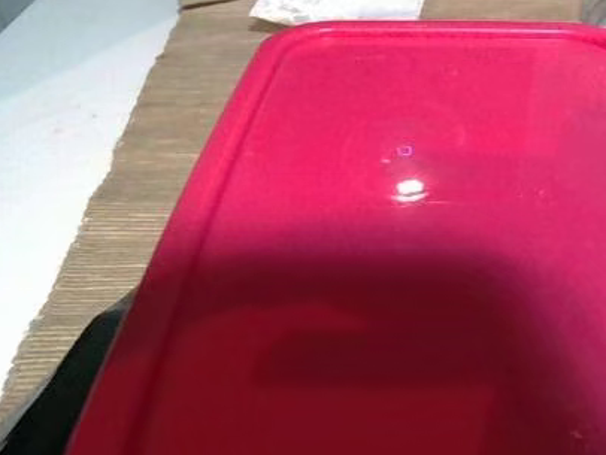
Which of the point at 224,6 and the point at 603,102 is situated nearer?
the point at 603,102

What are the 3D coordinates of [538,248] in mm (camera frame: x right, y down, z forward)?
(27, 2, 67)

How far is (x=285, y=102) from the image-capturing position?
3.54 inches

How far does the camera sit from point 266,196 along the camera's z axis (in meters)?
0.075

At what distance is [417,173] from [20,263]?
0.129 meters

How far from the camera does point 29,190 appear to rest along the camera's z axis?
19.5 centimetres

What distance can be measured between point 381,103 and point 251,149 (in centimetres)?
2.1

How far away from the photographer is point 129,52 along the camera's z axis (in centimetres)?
26.4

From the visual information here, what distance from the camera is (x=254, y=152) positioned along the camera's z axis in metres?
0.081

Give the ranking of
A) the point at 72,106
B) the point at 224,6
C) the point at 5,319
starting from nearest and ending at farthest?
the point at 5,319, the point at 72,106, the point at 224,6

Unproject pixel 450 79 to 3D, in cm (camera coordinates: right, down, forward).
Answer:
(2.3, -2.3, 9.2)

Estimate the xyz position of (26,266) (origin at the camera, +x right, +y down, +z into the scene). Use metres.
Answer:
(-0.072, 0.010, 0.169)

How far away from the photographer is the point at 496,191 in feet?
0.245

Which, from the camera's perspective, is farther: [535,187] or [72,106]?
[72,106]

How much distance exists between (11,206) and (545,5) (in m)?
0.221

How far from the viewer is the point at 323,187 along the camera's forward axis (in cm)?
7.6

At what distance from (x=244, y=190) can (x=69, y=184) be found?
0.450 ft

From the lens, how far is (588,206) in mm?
72

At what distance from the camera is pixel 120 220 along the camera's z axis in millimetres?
181

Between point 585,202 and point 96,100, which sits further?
point 96,100

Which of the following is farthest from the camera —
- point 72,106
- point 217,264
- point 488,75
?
point 72,106
